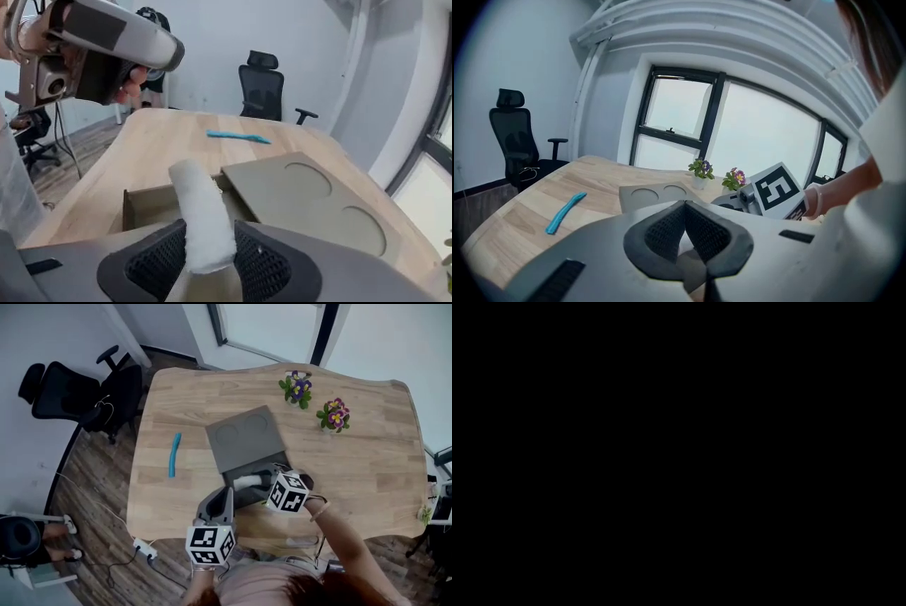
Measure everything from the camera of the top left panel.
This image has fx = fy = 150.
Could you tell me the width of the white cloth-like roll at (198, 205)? Looks like 3 centimeters.
